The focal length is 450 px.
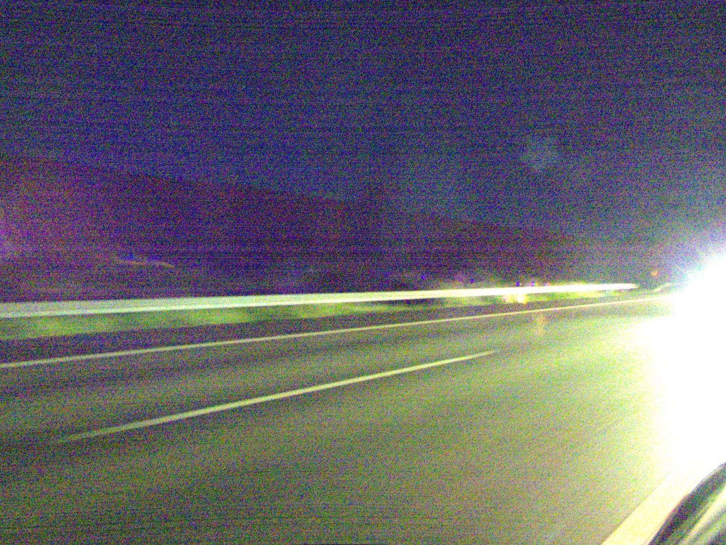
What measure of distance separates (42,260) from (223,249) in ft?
20.6

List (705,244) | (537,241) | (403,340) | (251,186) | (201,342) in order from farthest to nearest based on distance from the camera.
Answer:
(705,244), (537,241), (251,186), (403,340), (201,342)

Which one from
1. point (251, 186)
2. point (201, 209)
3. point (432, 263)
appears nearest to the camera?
point (201, 209)

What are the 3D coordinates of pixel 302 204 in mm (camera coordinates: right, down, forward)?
(-2834, -3059, 20977)

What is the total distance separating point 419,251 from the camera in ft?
87.8

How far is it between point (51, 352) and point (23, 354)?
390mm

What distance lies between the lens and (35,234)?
14.0m

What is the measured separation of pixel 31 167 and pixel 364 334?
39.5ft

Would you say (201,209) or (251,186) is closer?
(201,209)

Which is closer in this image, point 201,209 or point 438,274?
point 201,209

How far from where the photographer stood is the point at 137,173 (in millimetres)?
15987

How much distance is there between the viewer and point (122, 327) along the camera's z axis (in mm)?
10872

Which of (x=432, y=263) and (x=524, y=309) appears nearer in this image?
(x=524, y=309)

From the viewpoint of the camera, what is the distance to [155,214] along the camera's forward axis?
1648 centimetres

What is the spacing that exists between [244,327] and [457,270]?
57.2 feet

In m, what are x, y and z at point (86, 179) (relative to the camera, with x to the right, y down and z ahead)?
(-9.40, -3.04, 14.90)

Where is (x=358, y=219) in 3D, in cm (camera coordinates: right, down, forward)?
(-24, -234, 2078)

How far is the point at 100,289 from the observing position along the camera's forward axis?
14.1 m

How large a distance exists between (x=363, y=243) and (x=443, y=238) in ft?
29.7

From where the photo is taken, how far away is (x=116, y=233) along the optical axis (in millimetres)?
15594

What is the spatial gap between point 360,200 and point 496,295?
8.22 meters

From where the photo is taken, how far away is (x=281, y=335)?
10.1 metres

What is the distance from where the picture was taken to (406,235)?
85.2ft
